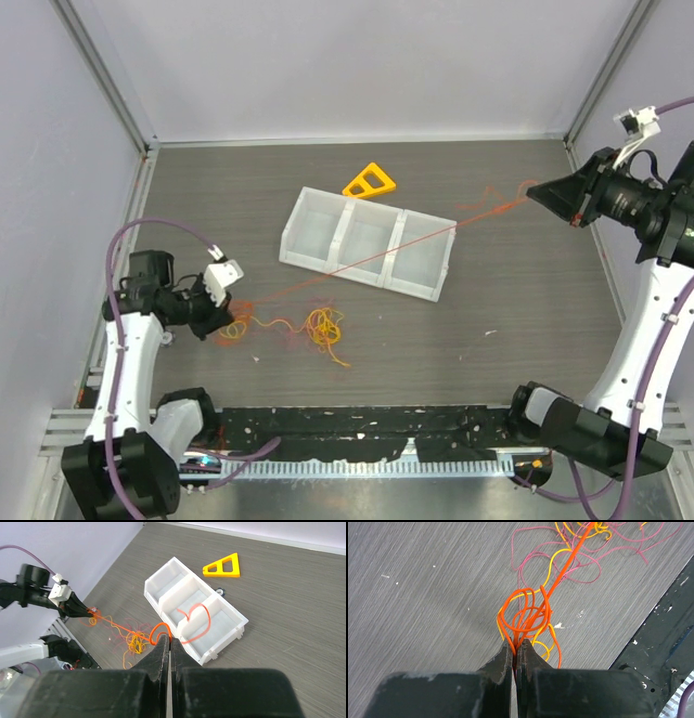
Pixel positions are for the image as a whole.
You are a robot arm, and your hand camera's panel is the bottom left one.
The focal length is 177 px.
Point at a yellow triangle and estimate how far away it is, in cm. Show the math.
Location: (220, 574)
Opposite edges: (207, 565), (238, 565)
Size in pixels = 238 - 207 = 31 px
Actual size: about 11.0 cm
Distance = focal length * actual size / size in pixels = 177 * 11.0 / 31 = 62.8 cm
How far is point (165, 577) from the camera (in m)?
0.671
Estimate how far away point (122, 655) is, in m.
0.648
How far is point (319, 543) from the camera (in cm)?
52.5
